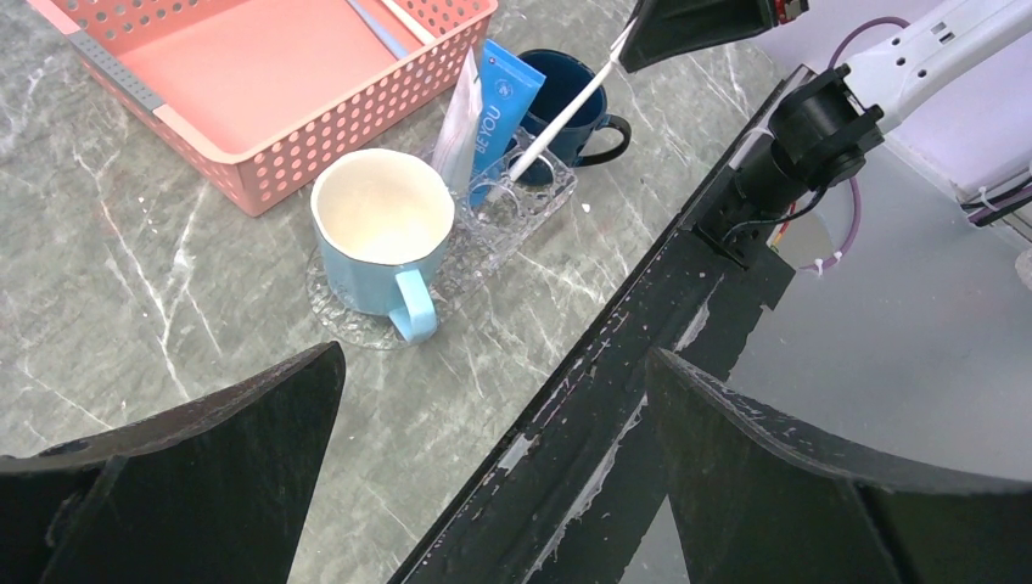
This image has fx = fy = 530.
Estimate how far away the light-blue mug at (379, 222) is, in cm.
35.0
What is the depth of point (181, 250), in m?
0.385
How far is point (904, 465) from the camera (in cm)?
7.0
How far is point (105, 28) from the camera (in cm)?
40.6
